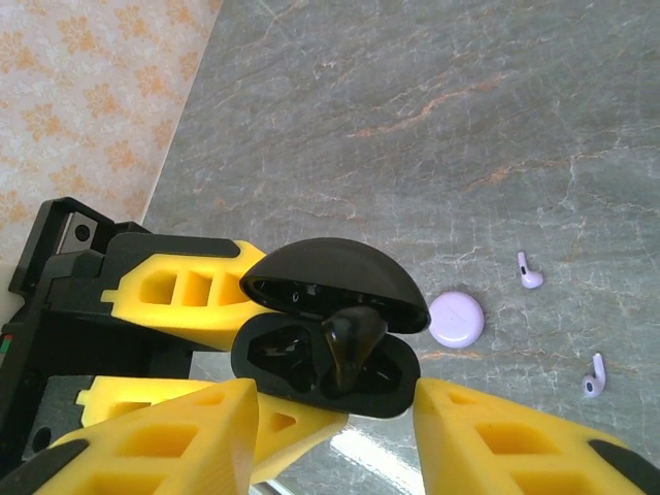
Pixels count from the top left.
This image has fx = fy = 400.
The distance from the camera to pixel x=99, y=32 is 64 cm.
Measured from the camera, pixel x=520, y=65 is 39 cm away.
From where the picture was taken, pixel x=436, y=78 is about 44 cm away.
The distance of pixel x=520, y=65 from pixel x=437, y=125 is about 9 cm.
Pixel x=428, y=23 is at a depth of 46 cm.
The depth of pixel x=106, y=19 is 64 cm.
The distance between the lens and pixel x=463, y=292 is 37 cm.
